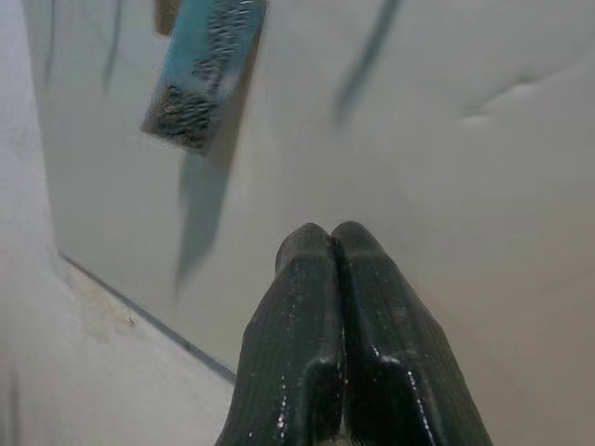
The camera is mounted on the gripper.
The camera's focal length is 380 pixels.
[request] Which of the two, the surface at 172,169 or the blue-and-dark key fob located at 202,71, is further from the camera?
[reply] the surface at 172,169
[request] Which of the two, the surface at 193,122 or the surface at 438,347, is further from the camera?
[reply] the surface at 193,122
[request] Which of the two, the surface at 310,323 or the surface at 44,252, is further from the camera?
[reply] the surface at 44,252
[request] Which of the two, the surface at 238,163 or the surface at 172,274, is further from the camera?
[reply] the surface at 172,274
